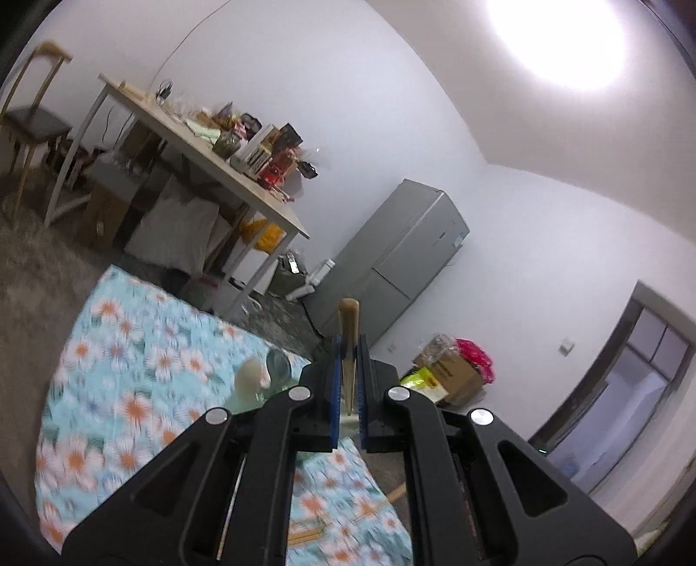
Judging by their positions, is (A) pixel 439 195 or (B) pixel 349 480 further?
(A) pixel 439 195

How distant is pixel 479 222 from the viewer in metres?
2.51

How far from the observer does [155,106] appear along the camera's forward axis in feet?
2.62

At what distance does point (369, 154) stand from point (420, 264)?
1130 millimetres

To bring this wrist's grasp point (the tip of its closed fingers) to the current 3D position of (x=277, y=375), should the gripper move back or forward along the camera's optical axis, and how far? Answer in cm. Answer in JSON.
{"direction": "forward", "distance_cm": 17.7}

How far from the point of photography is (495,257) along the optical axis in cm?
220.5

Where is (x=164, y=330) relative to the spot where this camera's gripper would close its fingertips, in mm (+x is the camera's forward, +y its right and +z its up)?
(244, -320, -57)

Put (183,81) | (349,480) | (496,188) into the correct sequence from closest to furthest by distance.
1. (349,480)
2. (183,81)
3. (496,188)

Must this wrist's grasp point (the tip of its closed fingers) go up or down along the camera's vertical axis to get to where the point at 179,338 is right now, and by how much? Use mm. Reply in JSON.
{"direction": "down", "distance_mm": 73}

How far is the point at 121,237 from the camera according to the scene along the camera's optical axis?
1034 mm

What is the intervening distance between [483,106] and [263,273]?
2.67 m

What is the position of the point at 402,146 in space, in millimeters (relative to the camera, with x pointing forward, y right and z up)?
(2407, 527, 1305)

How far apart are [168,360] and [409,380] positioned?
1.61m

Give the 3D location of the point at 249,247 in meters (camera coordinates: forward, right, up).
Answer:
(1.574, -0.622, 0.186)

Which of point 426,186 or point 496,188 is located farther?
point 496,188

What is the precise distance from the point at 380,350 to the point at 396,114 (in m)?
2.33

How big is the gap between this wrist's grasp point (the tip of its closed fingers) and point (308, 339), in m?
2.03

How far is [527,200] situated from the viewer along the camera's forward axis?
2.20m

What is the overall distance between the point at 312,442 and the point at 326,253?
2.58 meters

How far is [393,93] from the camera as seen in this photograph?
6.973 feet

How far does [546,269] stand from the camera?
5.818 feet

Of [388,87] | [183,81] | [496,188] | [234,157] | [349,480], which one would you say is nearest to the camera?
[349,480]

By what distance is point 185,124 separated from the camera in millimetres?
1096

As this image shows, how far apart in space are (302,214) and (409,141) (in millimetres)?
1299

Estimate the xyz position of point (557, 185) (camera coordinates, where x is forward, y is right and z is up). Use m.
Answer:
(1.991, 2.115, 0.934)

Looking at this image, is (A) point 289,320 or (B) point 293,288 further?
(B) point 293,288

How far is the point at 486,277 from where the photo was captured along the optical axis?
217.2 cm
